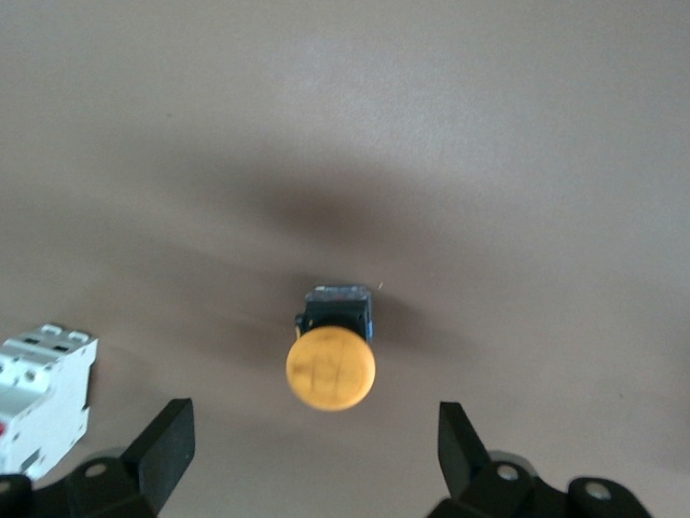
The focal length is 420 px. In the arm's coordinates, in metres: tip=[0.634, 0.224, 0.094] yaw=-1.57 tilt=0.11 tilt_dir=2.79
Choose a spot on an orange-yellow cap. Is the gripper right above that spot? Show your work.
Orange-yellow cap: pixel (332, 369)
Where the gripper would land: (324, 388)
Offset right in the picture: about 0.004 m
Offset up in the picture: about 0.009 m
Picture right, in the arm's axes = (cos(yaw), sin(yaw)) = (cos(-1.57), sin(-1.57)) = (0.001, -1.000)
Picture up, in the arm's axes = (-sin(yaw), cos(yaw)) = (1.000, 0.001)
Move = offset right * picture right + offset up * picture up = 0.004 * (0.001, -1.000) + 0.009 * (1.000, 0.001) = (0.009, -0.004) m
Target = tip + move = (0.634, 0.224) + (0.009, -0.004) = (0.643, 0.220) m
Length of the move = sqrt(0.009^2 + (-0.004)^2) = 0.010 m
Lined up (within 0.02 m)? 0.010 < 0.02, so yes
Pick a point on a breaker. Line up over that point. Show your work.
Breaker: pixel (37, 396)
Where the gripper would land: (324, 388)
Offset right in the picture: about -0.158 m
Offset up in the picture: about -0.024 m
Picture right, in the arm's axes = (cos(yaw), sin(yaw)) = (cos(-1.57), sin(-1.57)) = (0.001, -1.000)
Picture up, in the arm's axes = (-sin(yaw), cos(yaw)) = (1.000, 0.001)
Move = offset right * picture right + offset up * picture up = -0.158 * (0.001, -1.000) + (-0.024) * (1.000, 0.001) = (-0.024, 0.158) m
Target = tip + move = (0.634, 0.224) + (-0.024, 0.158) = (0.610, 0.382) m
Length of the move = sqrt((-0.024)^2 + 0.158^2) = 0.160 m
Lined up before moving (within 0.02 m)? 0.160 >= 0.02, so no
